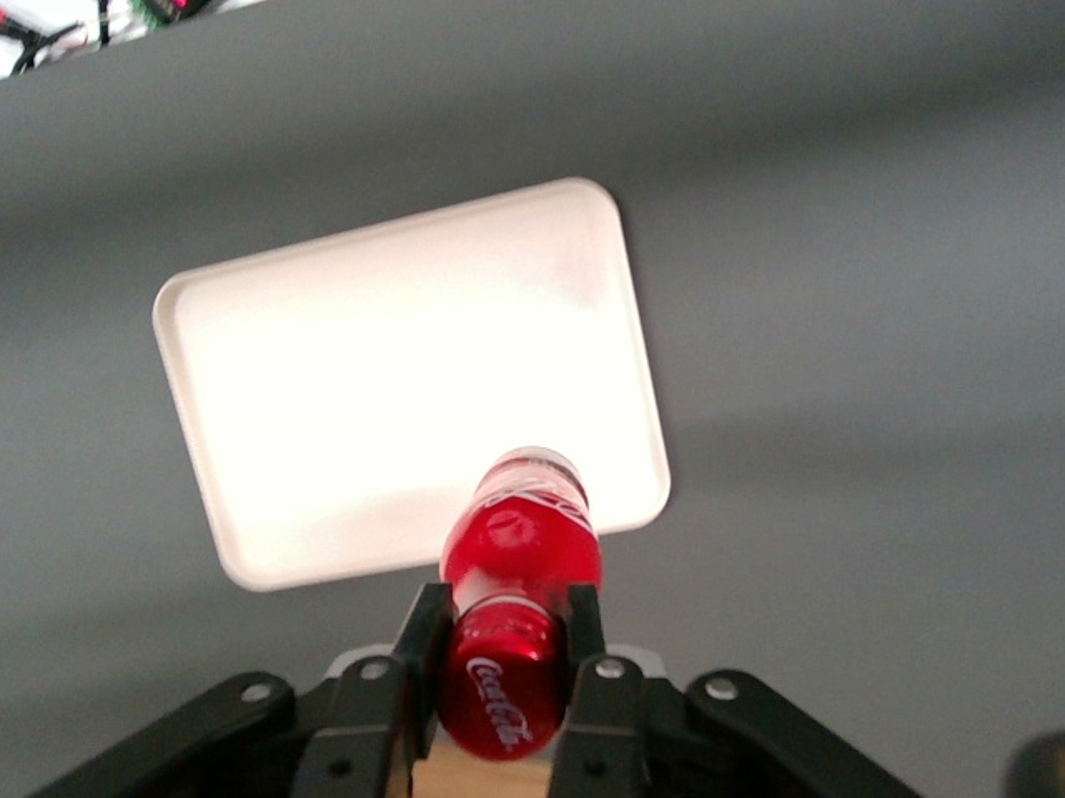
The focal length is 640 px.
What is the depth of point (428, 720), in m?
0.127
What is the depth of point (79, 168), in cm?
50.5
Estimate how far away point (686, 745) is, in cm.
9.7
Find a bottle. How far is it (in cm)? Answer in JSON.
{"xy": [513, 624], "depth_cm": 13.0}
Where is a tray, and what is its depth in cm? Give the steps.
Location: (333, 383)
Edge pixels: (186, 437), (643, 345)
Apparent size = sqrt((643 - 186)**2 + (437 - 345)**2) = 466 px
Physical size ~ 38.0 cm
Distance = focal length * physical size / apparent size = 640 * 38.0 / 466 = 52.2 cm
